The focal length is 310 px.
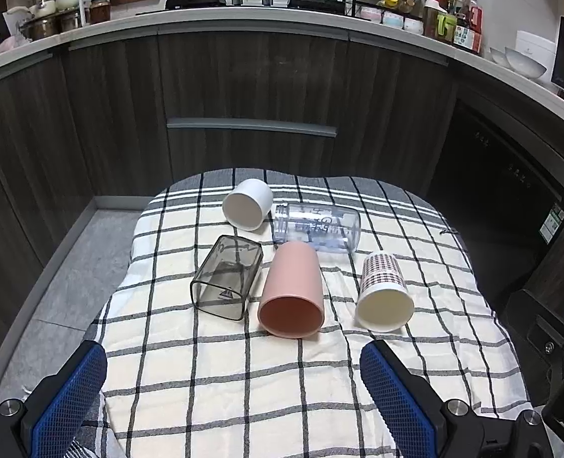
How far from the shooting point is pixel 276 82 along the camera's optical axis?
0.913 meters

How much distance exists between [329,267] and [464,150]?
74.2 cm

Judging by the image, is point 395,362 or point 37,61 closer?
point 395,362

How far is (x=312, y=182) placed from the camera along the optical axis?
0.617 metres

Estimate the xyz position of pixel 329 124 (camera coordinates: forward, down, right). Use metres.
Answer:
(1.011, -0.355, 0.168)

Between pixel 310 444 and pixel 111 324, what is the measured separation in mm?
269

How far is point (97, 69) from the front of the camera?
0.822m

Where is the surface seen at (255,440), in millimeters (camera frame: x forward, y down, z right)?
(246, 201, -19)

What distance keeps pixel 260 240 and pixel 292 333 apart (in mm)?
171

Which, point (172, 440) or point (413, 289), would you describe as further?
point (413, 289)

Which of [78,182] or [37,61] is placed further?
[78,182]

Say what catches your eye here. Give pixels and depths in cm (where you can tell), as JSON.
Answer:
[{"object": "white cup", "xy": [248, 204], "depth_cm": 45.5}, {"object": "checked cloth", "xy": [262, 407], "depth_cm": 27.5}, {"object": "checked paper cup", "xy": [384, 292], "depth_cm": 33.5}, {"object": "pink cup", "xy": [291, 290], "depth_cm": 31.3}, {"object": "clear bottle", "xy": [316, 227]}]

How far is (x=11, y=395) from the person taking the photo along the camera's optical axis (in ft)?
1.785

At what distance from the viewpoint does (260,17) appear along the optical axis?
0.755 metres

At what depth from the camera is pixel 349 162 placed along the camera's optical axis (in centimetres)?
109.8

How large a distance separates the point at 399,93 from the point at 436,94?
14.2 cm

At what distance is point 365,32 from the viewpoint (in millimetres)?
784

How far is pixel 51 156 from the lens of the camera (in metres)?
0.826
